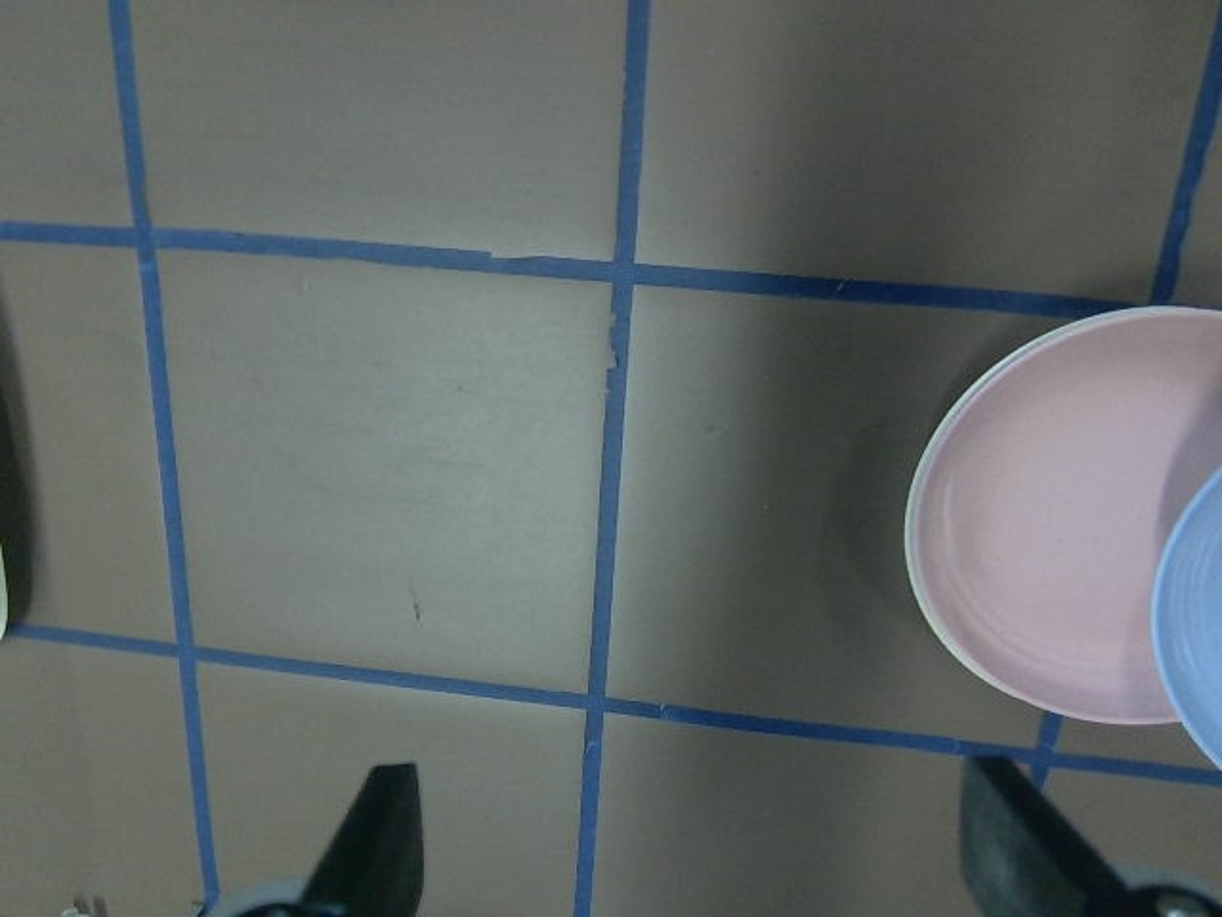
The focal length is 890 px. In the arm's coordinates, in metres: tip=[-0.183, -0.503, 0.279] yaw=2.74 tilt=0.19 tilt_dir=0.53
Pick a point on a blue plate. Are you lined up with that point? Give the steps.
Blue plate: at (1190, 572)
Going straight down, the gripper lands at: (711, 422)
Error right in the picture ~ 0.232 m
Error up in the picture ~ -0.072 m
Picture right, in the arm's axes = (cos(yaw), sin(yaw)) = (cos(2.74), sin(2.74)) = (-0.920, 0.391)
Picture up, in the arm's axes = (-sin(yaw), cos(yaw)) = (-0.391, -0.920)
Move = error right * picture right + error up * picture up = 0.232 * (-0.920, 0.391) + (-0.072) * (-0.391, -0.920) = (-0.185, 0.157) m
New position = tip + move = (-0.183, -0.503) + (-0.185, 0.157) = (-0.368, -0.346) m
Length of the move = sqrt((-0.185)**2 + 0.157**2) = 0.243 m
Lined up (within 0.02 m)? 0.243 >= 0.02, so no
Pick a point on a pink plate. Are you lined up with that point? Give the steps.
Pink plate: at (1054, 482)
Going straight down, the gripper lands at: (711, 422)
Error right in the picture ~ 0.162 m
Error up in the picture ~ -0.027 m
Picture right, in the arm's axes = (cos(yaw), sin(yaw)) = (cos(2.74), sin(2.74)) = (-0.920, 0.391)
Picture up, in the arm's axes = (-sin(yaw), cos(yaw)) = (-0.391, -0.920)
Move = error right * picture right + error up * picture up = 0.162 * (-0.920, 0.391) + (-0.027) * (-0.391, -0.920) = (-0.138, 0.088) m
New position = tip + move = (-0.183, -0.503) + (-0.138, 0.088) = (-0.321, -0.415) m
Length of the move = sqrt((-0.138)**2 + 0.088**2) = 0.164 m
Lined up (within 0.02 m)? 0.164 >= 0.02, so no
